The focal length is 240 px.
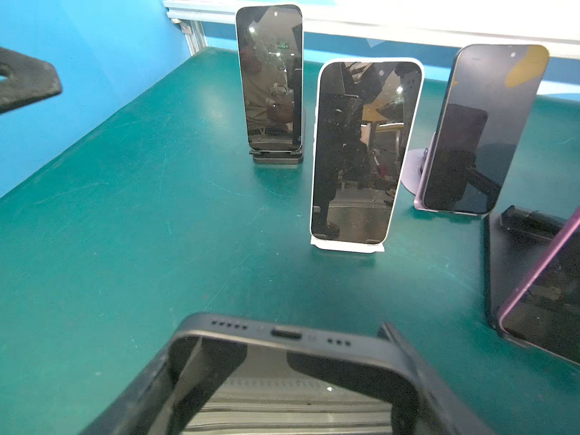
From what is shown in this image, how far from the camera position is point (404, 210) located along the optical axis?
282 mm

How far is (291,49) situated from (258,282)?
23.2cm

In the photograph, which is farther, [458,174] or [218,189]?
[218,189]

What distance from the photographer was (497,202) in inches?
11.11

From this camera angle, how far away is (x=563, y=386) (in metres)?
0.195

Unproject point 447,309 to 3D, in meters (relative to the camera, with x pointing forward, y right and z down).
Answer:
(0.227, 0.136, 0.074)

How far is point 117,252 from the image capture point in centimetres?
26.8

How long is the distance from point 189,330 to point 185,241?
8.32 inches

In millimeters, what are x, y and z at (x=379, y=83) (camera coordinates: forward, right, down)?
(171, 63, -90)

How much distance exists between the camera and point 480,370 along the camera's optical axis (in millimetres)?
202

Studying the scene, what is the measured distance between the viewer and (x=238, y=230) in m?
0.278

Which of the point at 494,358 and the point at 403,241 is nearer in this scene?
the point at 494,358

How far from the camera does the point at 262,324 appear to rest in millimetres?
89

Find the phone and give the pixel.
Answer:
(290,376)

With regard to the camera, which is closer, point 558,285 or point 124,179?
point 558,285

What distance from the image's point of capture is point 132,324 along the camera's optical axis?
227 mm

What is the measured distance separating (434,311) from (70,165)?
499 mm

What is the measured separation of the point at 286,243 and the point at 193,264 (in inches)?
3.97
